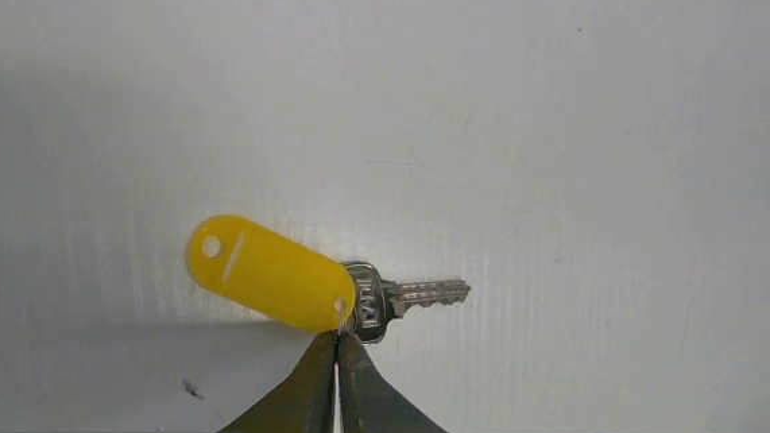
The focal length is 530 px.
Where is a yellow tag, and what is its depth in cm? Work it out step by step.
Pixel: (271, 273)
Edges: (192, 238), (352, 309)
Size in pixels = √((352 − 192)² + (309 − 238)²) = 175 px
Real size ≈ 5.0 cm
Depth = focal length × real size ÷ size in pixels = 530 × 5.0 ÷ 175 = 15.1 cm
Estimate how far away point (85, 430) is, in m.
0.137
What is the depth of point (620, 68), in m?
0.201
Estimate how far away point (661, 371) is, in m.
0.218
